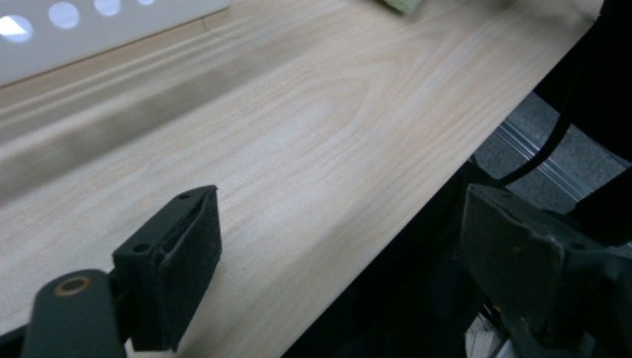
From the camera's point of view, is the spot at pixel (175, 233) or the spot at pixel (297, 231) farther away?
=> The spot at pixel (297, 231)
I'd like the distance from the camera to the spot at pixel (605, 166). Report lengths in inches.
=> Approximately 39.8 inches
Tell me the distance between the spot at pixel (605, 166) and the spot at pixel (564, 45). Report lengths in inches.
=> Approximately 42.3 inches
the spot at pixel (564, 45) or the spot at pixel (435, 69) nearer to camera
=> The spot at pixel (435, 69)
